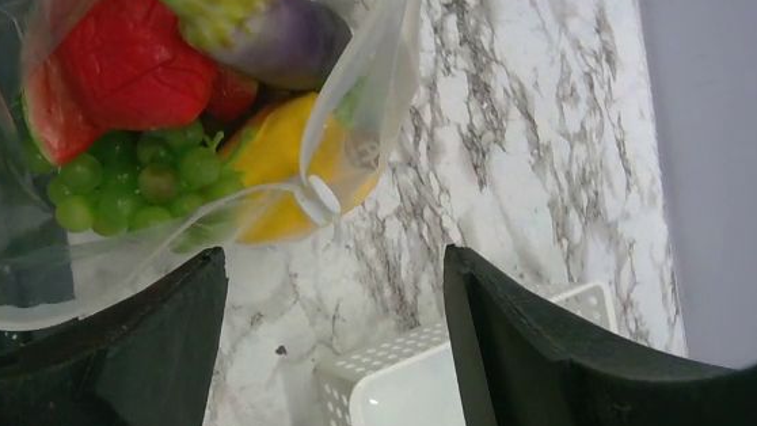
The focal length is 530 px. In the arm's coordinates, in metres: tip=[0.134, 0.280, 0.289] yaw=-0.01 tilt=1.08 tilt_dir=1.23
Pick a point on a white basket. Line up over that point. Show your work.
White basket: at (391, 404)
Spot straight below the gripper: (155, 254)
Offset right in the picture ≈ 0.203 m
Offset up in the picture ≈ -0.137 m
Picture right, in the arm's axes = (cos(yaw), sin(yaw)) = (cos(-0.01), sin(-0.01)) = (1.000, -0.010)
Picture up, in the arm's axes = (-sin(yaw), cos(yaw)) = (0.010, 1.000)
Move = offset right * picture right + offset up * picture up = 0.203 * (1.000, -0.010) + (-0.137) * (0.010, 1.000) = (0.202, -0.139) m
Goal = tip + move = (0.134, 0.280) + (0.202, -0.139) = (0.336, 0.141) m
Length of the move = sqrt(0.202^2 + (-0.139)^2) = 0.245 m
Lined up already (within 0.02 m)? 0.245 >= 0.02, so no
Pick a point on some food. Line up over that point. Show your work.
Food: at (280, 38)
Spot straight below the gripper: (155, 254)
Offset right in the picture ≈ 0.000 m
Offset up in the picture ≈ 0.080 m
Picture right, in the arm's axes = (cos(yaw), sin(yaw)) = (cos(-0.01), sin(-0.01)) = (1.000, -0.010)
Picture up, in the arm's axes = (-sin(yaw), cos(yaw)) = (0.010, 1.000)
Move = offset right * picture right + offset up * picture up = 0.000 * (1.000, -0.010) + 0.080 * (0.010, 1.000) = (0.001, 0.080) m
Goal = tip + move = (0.134, 0.280) + (0.001, 0.080) = (0.135, 0.360) m
Length of the move = sqrt(0.001^2 + 0.080^2) = 0.080 m
Lined up already (within 0.02 m)? 0.080 >= 0.02, so no
